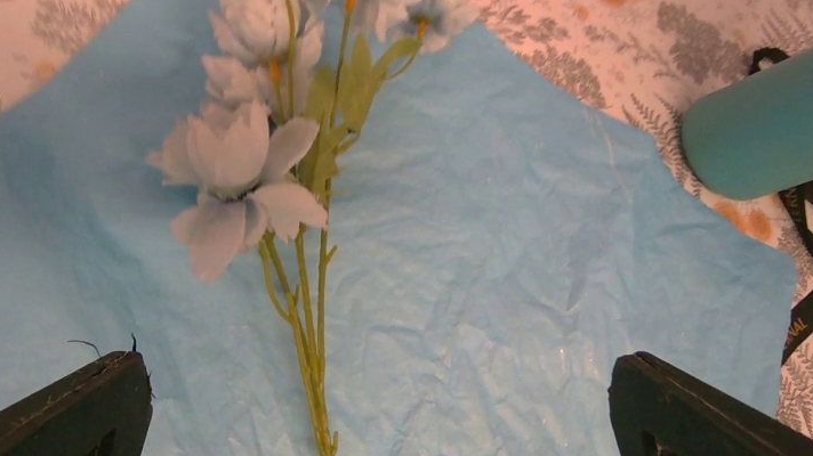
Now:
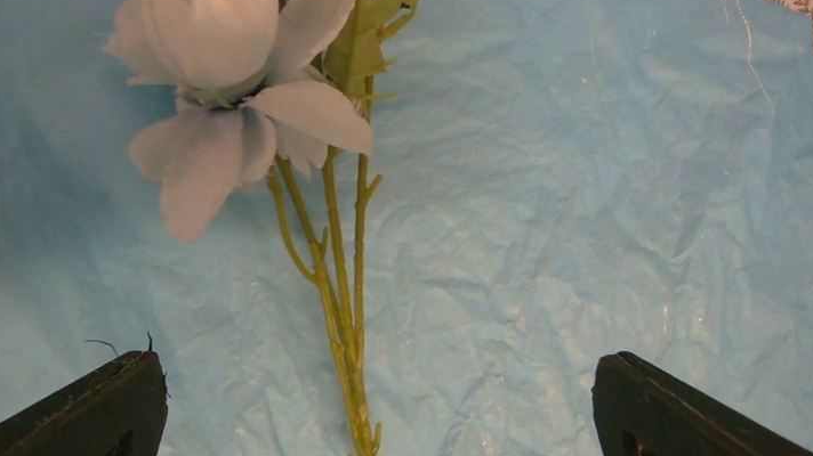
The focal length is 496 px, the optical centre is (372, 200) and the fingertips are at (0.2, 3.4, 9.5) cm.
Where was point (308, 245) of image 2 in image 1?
[284, 295]
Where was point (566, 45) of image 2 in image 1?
[475, 154]
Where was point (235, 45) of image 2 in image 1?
[243, 160]
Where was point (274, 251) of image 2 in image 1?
[260, 303]
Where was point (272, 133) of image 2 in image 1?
[264, 215]
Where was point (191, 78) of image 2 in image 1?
[217, 180]
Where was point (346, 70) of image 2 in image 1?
[312, 175]
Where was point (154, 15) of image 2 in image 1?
[196, 144]
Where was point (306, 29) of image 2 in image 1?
[286, 150]
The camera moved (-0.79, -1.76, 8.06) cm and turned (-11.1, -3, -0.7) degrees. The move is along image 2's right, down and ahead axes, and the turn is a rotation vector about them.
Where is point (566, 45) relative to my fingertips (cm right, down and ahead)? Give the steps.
Match in image 1: (475, 154)
Lens distortion: small
Corrected for the turn = (475, 154) rotated by (11.1, 3, 0.7) degrees = (508, 54)
Shift in x = 508 - 566 = -58 px
Pixels from centre = 508 - 372 = 136 px
Depth = (focal length × move right - pixels from centre × move ahead) / shift = (496 × (-0.79) - 136 × 8.06) / (-58) = (-391.84 - 1096.16) / (-58) = -1488 / (-58) = 25.7 cm
Right of the camera ≈ 10.2 cm
Down from the camera ≈ -8.1 cm
From the fingertips = (right, down, depth) - fingertips = (10.2, -8.1, 25.7) - (0.2, 3.4, 9.5) = (10.0, -11.5, 16.2) cm
Is that point where the fingertips would close? no
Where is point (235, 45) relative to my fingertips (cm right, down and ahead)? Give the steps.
Match in image 1: (243, 160)
Lens distortion: small
Corrected for the turn = (243, 160) rotated by (11.1, 3, 0.7) degrees = (268, 60)
Shift in x = 268 - 235 = 33 px
Pixels from centre = 268 - 372 = -104 px
Depth = (focal length × move right - pixels from centre × move ahead) / shift = (496 × (-0.79) - (-104) × 8.06) / 33 = (-391.84 - (-838.24)) / 33 = 446.4 / 33 = 13.5 cm
Right of the camera = (x - centre x) × depth / focal length = (235 - 372) × 13.5 / 496 = -3.7 cm
Down from the camera = (y - centre y) × depth / focal length = (45 - 200) × 13.5 / 496 = -4.2 cm
From the fingertips = (right, down, depth) - fingertips = (-3.7, -4.2, 13.5) - (0.2, 3.4, 9.5) = (-3.9, -7.6, 4.0) cm
Is that point where the fingertips would close? no
